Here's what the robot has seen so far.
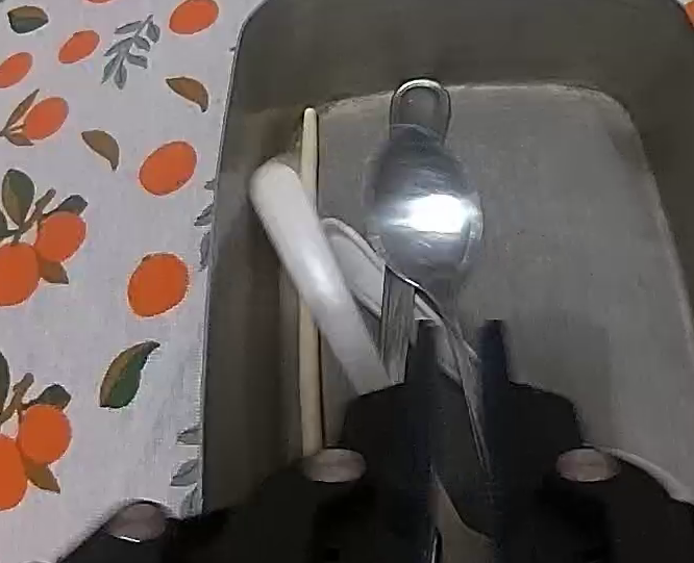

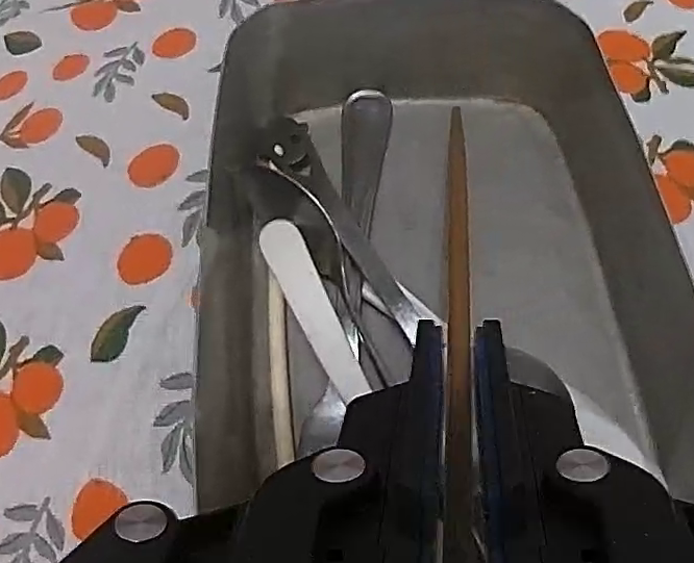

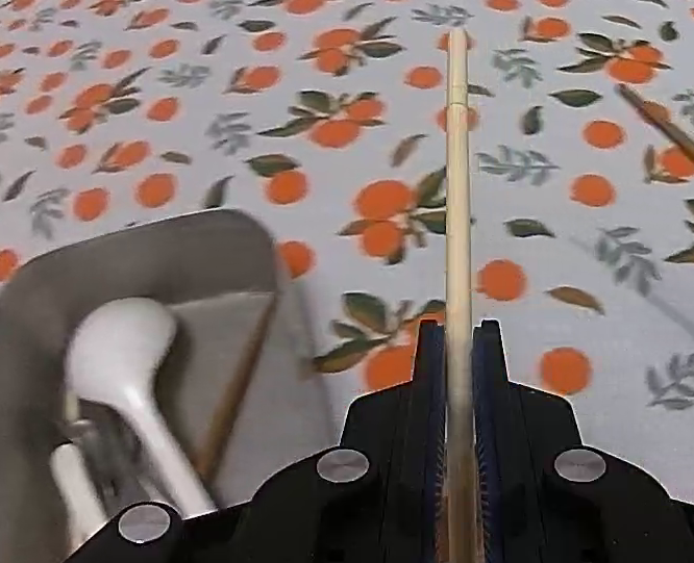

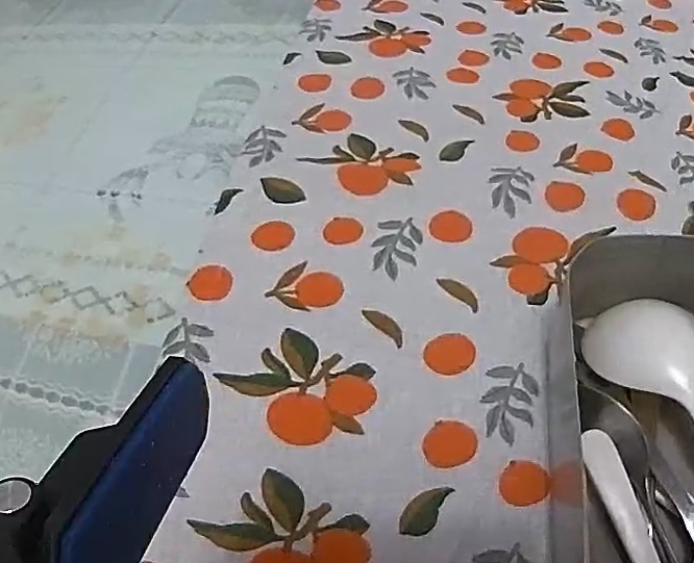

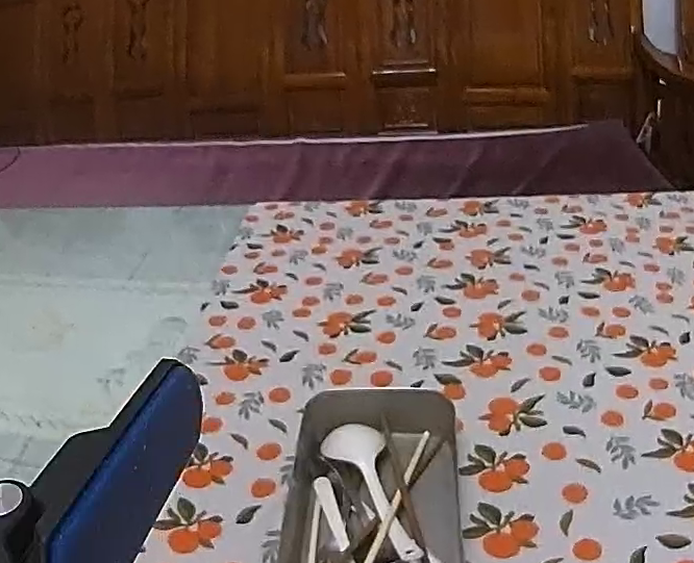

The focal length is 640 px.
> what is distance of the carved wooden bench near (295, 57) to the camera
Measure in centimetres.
about 152.3 centimetres
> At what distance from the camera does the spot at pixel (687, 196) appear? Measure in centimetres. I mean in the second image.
about 22.0 centimetres
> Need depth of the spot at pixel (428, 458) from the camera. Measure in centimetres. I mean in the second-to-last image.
about 24.4 centimetres
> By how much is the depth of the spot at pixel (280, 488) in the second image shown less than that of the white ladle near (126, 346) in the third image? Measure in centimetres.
15.7 centimetres
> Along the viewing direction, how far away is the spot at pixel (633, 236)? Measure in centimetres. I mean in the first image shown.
about 17.7 centimetres
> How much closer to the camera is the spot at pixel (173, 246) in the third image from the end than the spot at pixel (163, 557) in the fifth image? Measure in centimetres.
21.1 centimetres
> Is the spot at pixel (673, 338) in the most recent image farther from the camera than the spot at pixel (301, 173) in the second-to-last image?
yes
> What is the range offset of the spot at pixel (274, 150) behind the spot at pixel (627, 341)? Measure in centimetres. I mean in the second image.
about 4.0 centimetres
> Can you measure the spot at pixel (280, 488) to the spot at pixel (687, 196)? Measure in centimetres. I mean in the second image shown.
about 20.4 centimetres
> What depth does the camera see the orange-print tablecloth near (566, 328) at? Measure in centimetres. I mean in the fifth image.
about 65.7 centimetres
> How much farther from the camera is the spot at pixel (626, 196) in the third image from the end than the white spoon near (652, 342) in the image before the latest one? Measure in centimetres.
5.5 centimetres
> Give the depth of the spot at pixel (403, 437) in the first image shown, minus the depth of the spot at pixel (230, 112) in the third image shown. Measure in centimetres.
-26.4 centimetres
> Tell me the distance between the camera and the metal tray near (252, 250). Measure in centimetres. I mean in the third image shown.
about 25.2 centimetres
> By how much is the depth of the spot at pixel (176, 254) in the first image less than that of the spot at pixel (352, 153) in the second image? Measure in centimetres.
3.7 centimetres
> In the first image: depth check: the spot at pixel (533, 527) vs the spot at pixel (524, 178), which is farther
the spot at pixel (524, 178)
